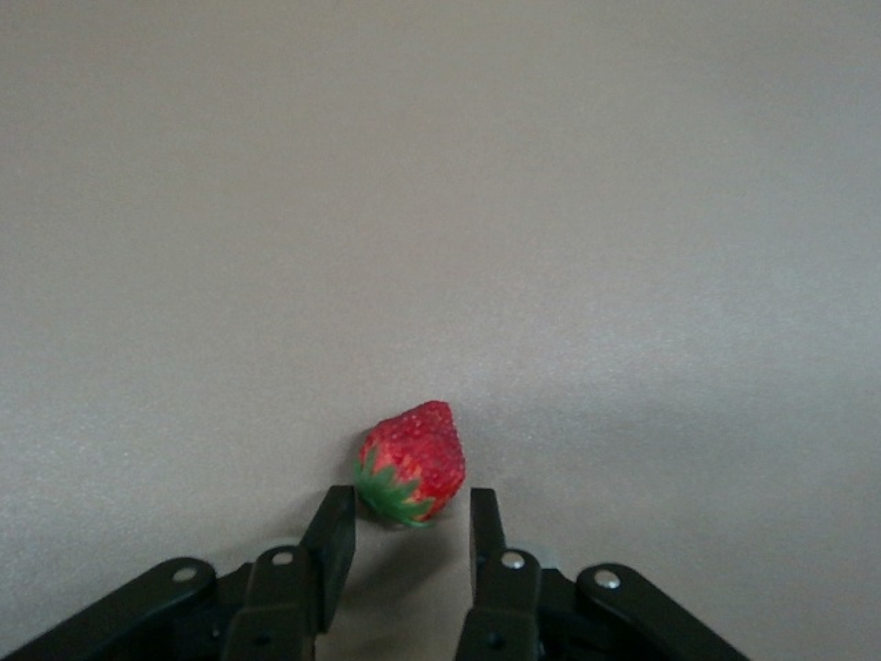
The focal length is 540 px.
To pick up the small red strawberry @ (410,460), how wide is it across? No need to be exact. 3 centimeters
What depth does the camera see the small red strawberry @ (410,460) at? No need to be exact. Maybe 14 centimeters.
